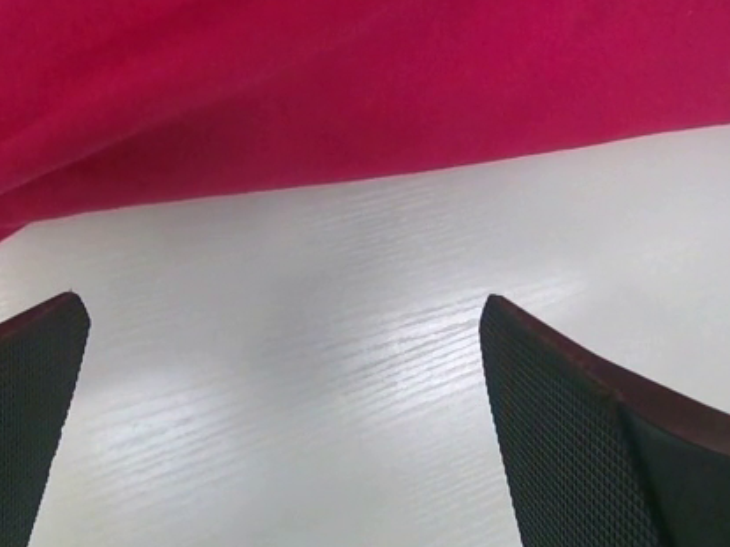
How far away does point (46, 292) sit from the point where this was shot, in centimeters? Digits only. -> 20.3
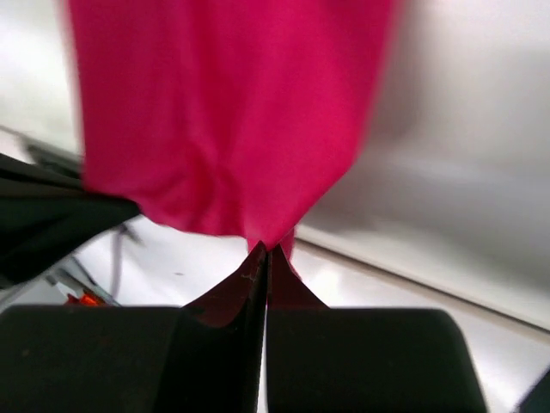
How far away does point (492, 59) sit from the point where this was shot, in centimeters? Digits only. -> 11.6
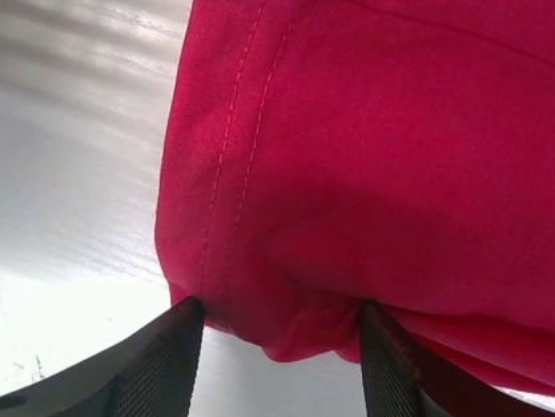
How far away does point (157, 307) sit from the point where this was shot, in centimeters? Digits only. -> 16.2
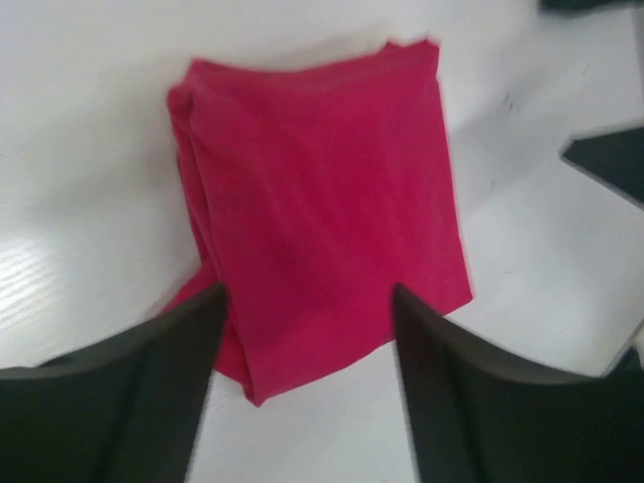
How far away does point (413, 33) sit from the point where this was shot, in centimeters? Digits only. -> 32.2
